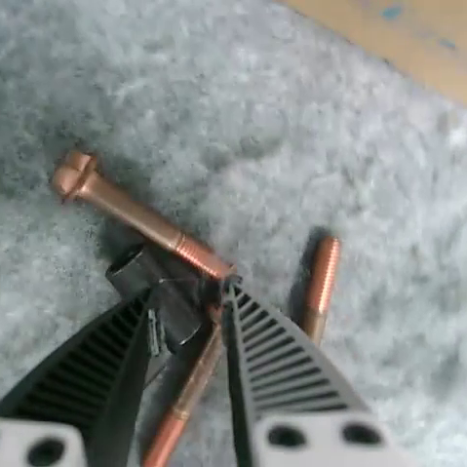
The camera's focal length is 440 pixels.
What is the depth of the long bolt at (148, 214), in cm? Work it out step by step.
Physical size: about 5.8 cm
Opposite edges: (59, 166), (210, 247)
Size in pixels = sqrt((210 - 59)^2 + (247 - 166)^2) = 171 px
Distance from the camera = focal length * physical size / size in pixels = 440 * 5.8 / 171 = 14.9 cm
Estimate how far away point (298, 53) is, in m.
0.160
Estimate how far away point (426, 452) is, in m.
0.189
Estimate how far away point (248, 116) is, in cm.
15.8
